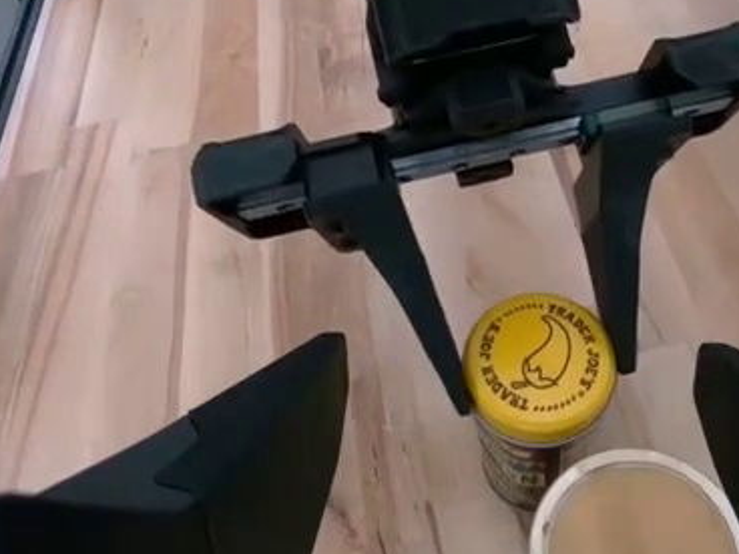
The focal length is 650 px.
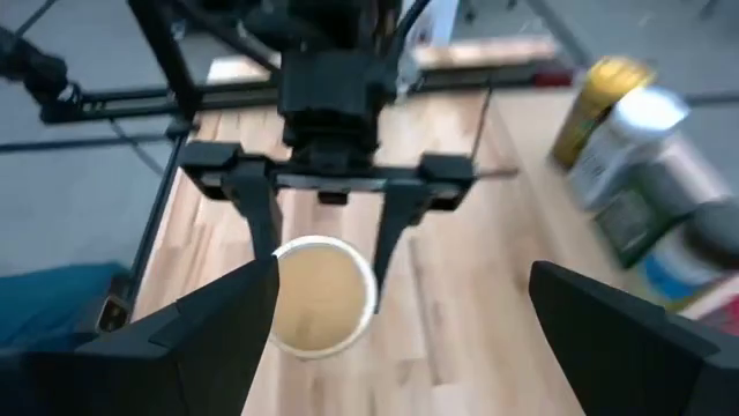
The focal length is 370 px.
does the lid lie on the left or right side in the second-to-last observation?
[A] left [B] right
B
